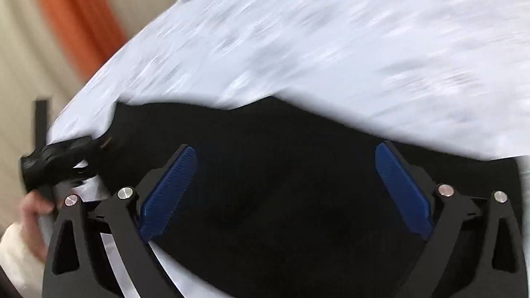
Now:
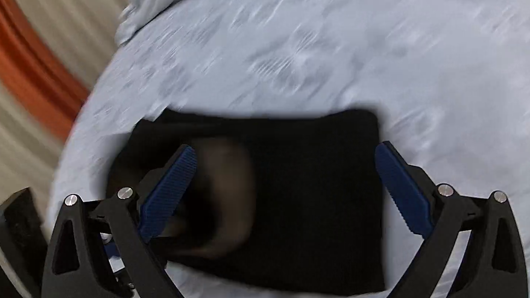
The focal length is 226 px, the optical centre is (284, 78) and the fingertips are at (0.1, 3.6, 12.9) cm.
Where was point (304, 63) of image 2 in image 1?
[449, 96]
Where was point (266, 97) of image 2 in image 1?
[416, 120]
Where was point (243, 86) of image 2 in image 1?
[383, 100]
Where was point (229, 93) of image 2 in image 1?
[364, 103]
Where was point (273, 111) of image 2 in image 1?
[424, 140]
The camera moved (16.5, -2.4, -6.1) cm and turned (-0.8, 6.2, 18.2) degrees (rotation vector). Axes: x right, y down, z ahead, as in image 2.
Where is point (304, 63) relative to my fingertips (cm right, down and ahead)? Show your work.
Match in image 1: (449, 96)
Lens distortion: too large to triangulate
Estimated depth ≈ 33.4 cm
Right of the camera = (x - centre x) · depth / focal length = (304 - 284) · 33.4 / 226 = 3.0 cm
Down from the camera = (y - centre y) · depth / focal length = (63 - 78) · 33.4 / 226 = -2.2 cm
Offset = (right, down, depth) - fingertips = (3.0, -2.2, 33.4) - (0.1, 3.6, 12.9) = (2.9, -5.8, 20.5) cm
Is that point where the fingertips would close? no
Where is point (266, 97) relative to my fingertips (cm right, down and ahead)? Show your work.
Match in image 1: (416, 120)
Lens distortion: too large to triangulate
Estimated depth ≈ 31.7 cm
Right of the camera = (x - centre x) · depth / focal length = (266 - 284) · 31.7 / 226 = -2.5 cm
Down from the camera = (y - centre y) · depth / focal length = (97 - 78) · 31.7 / 226 = 2.7 cm
Offset = (right, down, depth) - fingertips = (-2.5, 2.7, 31.7) - (0.1, 3.6, 12.9) = (-2.6, -0.9, 18.8) cm
Is that point where the fingertips would close? no
